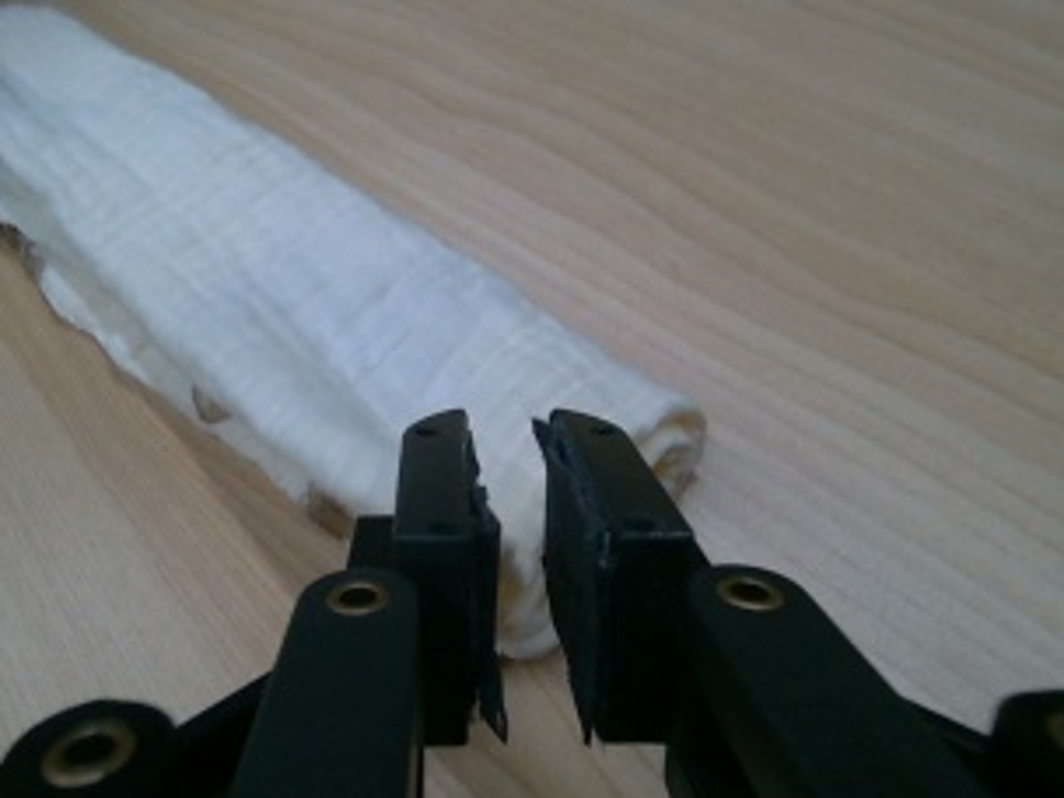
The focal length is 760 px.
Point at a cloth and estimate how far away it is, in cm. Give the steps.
Location: (278, 302)
Opposite edges: (170, 401), (334, 178)
Span in pixels = √((334 − 170)² + (401 − 178)²) = 277 px
Physical span ≈ 7.0 cm
Depth = focal length × physical span ÷ span in pixels = 760 × 7.0 ÷ 277 = 19.2 cm
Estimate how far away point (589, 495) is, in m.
0.082
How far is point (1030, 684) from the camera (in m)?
0.129
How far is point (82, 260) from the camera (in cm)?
20.1
